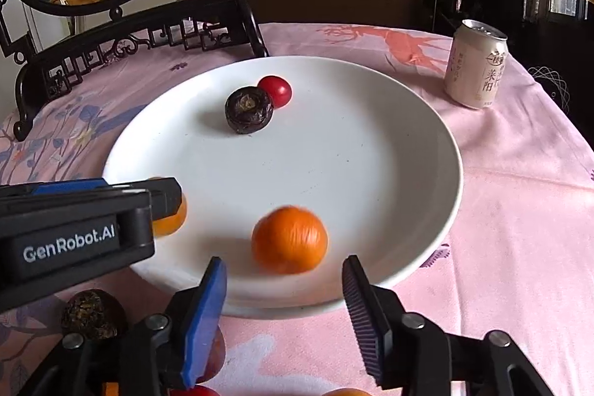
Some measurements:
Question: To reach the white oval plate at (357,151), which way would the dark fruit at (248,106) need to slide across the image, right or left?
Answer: right

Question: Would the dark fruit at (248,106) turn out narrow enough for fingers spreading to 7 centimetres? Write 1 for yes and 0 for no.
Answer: 1

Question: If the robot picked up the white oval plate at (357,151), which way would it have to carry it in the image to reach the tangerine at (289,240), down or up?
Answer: down

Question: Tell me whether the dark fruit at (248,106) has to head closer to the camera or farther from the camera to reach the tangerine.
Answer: closer

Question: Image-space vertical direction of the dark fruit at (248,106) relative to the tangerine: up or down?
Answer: up

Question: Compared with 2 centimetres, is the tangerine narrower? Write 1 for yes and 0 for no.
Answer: 0

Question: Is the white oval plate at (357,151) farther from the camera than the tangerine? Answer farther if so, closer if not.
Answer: farther

